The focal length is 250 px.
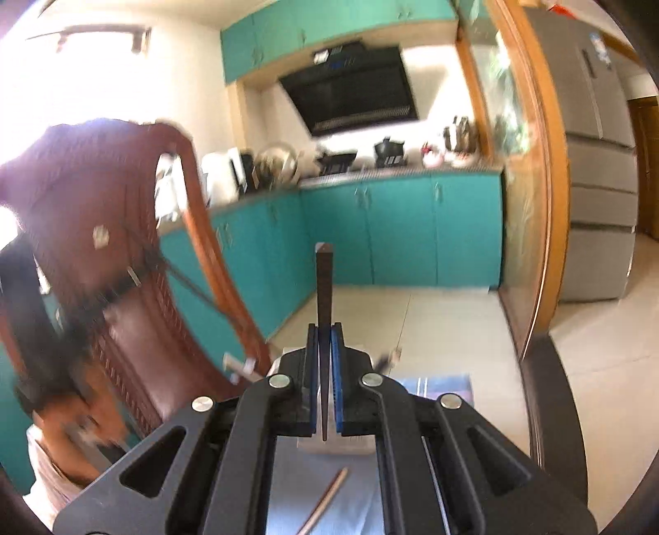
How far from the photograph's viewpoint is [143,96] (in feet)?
3.093

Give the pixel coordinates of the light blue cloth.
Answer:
(354, 506)

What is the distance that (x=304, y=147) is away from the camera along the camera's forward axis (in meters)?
1.929

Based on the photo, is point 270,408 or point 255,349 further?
point 255,349

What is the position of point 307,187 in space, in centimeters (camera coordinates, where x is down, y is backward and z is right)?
(-51.1, -157.2, -12.2)

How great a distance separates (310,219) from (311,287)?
0.465 m

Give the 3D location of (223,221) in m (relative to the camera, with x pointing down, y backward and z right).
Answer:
(-0.205, -1.048, -0.452)

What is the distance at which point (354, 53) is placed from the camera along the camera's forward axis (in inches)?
47.18

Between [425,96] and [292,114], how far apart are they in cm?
109.5

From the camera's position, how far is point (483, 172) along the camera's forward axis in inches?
43.92

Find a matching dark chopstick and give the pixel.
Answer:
[323,328]

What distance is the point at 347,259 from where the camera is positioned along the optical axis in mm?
1665

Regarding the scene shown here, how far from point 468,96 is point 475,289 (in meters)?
1.396

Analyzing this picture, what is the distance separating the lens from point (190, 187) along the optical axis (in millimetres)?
373

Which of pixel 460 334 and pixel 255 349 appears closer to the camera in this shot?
pixel 255 349

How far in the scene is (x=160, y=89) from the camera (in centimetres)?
103.5

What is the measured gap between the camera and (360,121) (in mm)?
1639

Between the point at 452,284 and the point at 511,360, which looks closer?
the point at 511,360

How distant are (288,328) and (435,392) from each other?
114.2 centimetres

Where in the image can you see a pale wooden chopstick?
(325,499)
